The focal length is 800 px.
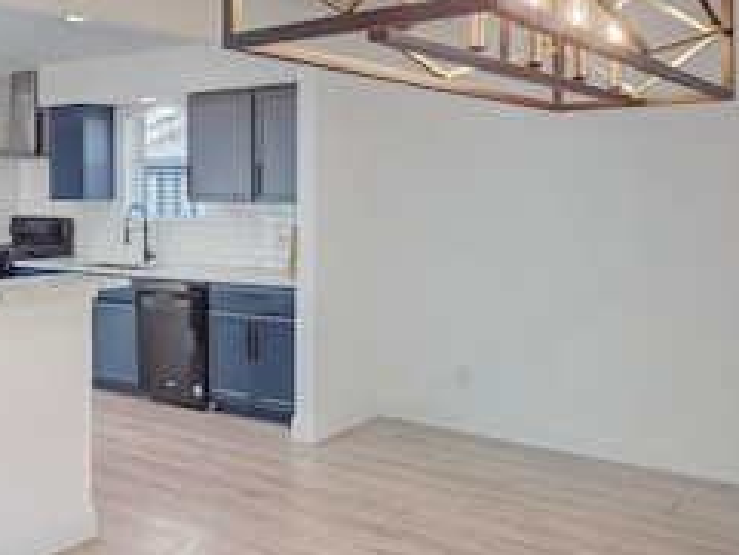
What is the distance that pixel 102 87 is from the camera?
250 inches

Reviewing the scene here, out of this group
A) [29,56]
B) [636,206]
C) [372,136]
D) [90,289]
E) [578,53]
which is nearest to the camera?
[578,53]

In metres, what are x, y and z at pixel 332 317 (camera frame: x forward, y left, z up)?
(4.88, 0.21, -0.21)

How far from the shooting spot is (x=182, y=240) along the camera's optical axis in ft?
21.0

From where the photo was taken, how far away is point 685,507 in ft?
12.3

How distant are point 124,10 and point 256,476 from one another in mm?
2366

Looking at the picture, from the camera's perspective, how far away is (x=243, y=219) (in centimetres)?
603

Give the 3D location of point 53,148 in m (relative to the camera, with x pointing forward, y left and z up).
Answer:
(6.67, 2.56, 1.09)

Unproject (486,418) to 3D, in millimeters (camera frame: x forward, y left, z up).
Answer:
(4810, -697, -799)

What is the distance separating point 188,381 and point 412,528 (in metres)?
2.40

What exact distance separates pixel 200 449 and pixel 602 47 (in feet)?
13.3

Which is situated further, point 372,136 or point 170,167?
point 170,167

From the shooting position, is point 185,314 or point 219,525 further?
point 185,314

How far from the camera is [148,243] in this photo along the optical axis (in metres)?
6.54

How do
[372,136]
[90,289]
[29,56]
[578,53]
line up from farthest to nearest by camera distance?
[29,56]
[372,136]
[90,289]
[578,53]

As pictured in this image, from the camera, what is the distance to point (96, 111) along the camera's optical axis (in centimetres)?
644

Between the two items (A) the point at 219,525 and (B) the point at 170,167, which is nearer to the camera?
(A) the point at 219,525

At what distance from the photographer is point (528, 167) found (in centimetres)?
445

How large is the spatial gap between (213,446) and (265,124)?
6.71 ft

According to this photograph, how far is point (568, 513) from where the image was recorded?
3.71m

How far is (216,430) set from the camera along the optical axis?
5.10 metres

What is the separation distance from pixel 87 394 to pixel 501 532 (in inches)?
73.4

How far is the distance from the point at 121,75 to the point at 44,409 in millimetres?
3556
